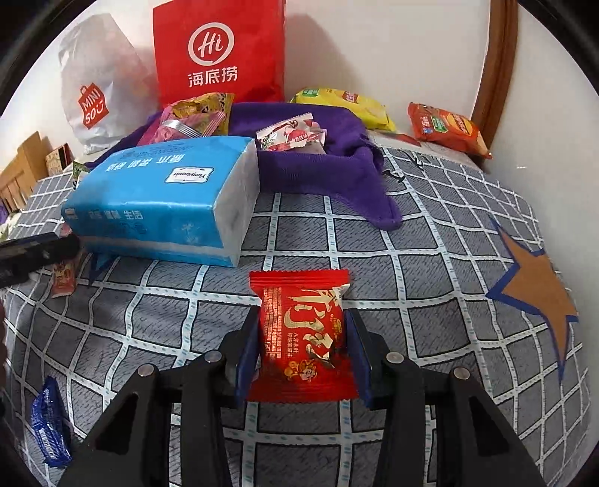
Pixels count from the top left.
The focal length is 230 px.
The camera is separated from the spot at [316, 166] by 17.5 centimetres.
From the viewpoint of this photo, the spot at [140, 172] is 11.5 centimetres away.
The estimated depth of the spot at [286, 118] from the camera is 31.1 centimetres.
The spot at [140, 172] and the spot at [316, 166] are 13.2 centimetres apart.
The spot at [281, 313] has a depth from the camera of 10.6 centimetres.
